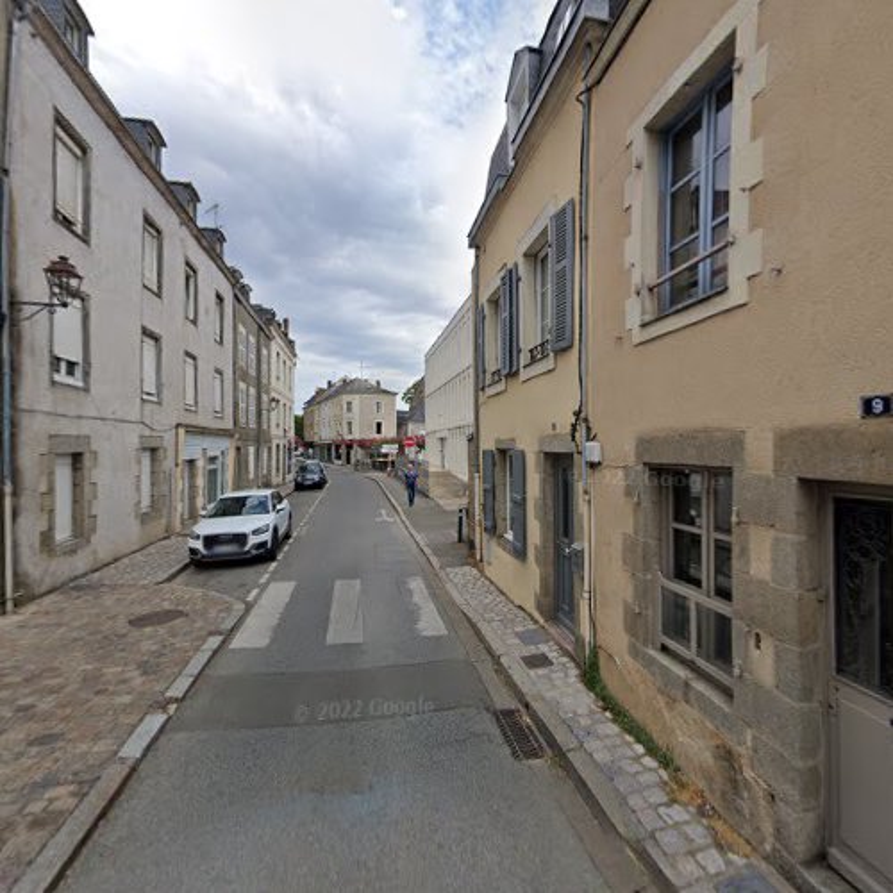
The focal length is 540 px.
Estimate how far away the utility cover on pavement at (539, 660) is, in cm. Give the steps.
Endpoints: (523, 662), (551, 659)
Actual span ≈ 29.5 cm
Span in the image = sqrt((551 - 523)^2 + (662 - 659)^2) = 28 px
Distance = focal length * actual span / span in the image = 540 * 29.5 / 28 = 568.9 cm
